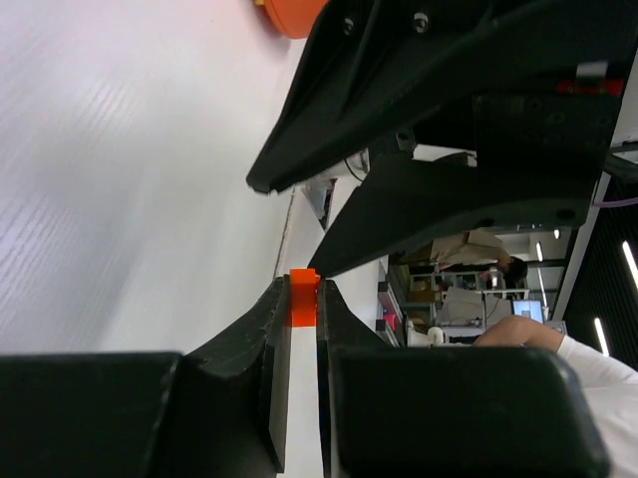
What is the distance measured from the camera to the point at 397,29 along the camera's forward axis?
0.14 m

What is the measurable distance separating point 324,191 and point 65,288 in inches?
18.47

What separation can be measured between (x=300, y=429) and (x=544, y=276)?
4443mm

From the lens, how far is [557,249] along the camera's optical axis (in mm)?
4220

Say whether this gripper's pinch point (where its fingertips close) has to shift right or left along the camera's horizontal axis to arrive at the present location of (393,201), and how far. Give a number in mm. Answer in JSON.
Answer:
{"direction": "right", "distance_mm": 41}

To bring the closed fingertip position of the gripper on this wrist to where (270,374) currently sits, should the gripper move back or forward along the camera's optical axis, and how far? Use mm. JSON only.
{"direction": "back", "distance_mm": 80}

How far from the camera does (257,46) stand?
0.49 metres

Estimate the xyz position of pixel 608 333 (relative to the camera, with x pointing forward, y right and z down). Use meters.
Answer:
(3.728, 2.756, 0.903)

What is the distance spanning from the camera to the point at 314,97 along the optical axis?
146 mm

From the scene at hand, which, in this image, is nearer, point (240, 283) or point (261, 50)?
point (240, 283)

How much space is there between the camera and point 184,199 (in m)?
0.34

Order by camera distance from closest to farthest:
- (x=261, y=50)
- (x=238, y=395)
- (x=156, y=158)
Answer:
1. (x=238, y=395)
2. (x=156, y=158)
3. (x=261, y=50)

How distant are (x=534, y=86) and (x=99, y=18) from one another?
27.9 cm

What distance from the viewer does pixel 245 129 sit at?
44.4 cm

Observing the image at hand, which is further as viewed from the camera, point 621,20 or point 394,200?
point 394,200

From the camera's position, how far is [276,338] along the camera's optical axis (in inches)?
3.54

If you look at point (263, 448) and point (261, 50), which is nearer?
point (263, 448)

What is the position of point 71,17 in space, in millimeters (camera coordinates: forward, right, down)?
(246, -160, -141)

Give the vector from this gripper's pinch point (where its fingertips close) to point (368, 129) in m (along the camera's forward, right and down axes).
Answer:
(-0.020, 0.022, -0.055)

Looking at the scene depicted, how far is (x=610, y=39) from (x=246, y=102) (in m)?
0.40

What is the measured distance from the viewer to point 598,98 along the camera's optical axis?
134mm

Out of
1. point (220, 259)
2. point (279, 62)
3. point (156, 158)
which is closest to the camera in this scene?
point (156, 158)

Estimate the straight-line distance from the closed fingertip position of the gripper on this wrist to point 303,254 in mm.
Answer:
415

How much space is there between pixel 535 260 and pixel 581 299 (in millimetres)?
595

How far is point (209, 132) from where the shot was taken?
0.38 meters

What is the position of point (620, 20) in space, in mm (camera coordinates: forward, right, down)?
(102, 78, -58)

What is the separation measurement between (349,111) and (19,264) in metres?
0.19
